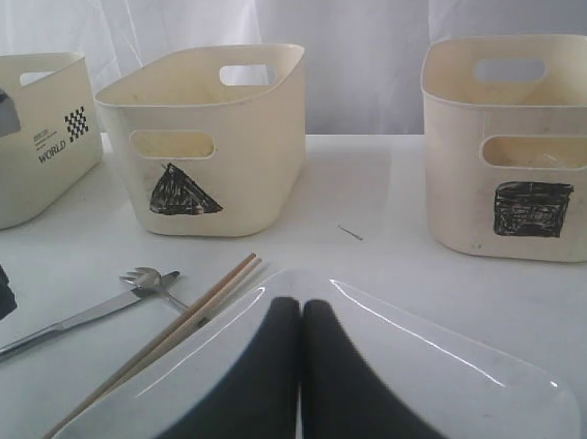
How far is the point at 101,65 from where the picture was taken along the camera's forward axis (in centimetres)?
81.7

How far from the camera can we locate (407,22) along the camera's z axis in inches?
26.18

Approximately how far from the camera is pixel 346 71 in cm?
72.4

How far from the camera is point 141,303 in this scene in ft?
1.50

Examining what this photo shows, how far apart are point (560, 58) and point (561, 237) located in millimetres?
219

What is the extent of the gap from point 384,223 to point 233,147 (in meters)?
0.18

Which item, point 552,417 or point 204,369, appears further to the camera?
point 204,369

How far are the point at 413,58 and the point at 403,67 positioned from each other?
0.02 meters

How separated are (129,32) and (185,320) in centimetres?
52.7

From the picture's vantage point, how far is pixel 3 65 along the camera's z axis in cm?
71.1

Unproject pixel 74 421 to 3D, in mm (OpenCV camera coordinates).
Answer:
(-128, 118, 308)

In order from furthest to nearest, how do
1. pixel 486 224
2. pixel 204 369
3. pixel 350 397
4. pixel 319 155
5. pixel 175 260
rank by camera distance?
pixel 319 155, pixel 175 260, pixel 486 224, pixel 204 369, pixel 350 397

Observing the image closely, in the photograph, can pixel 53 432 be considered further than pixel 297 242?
No

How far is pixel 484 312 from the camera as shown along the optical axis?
402mm

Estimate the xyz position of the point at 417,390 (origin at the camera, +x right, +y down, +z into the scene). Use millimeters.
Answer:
(81, 112, 340)

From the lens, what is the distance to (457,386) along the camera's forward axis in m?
0.33

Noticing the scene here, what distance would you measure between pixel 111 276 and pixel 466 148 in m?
0.35

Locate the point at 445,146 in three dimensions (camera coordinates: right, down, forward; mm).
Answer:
(122, -59, 407)

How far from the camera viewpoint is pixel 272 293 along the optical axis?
392 millimetres

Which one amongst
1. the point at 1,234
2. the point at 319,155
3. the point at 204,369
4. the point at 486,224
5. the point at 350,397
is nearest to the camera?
the point at 350,397

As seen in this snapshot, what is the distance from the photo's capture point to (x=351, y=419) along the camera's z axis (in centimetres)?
7.1

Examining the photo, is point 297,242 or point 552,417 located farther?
point 297,242

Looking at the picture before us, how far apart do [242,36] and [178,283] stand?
0.41 meters
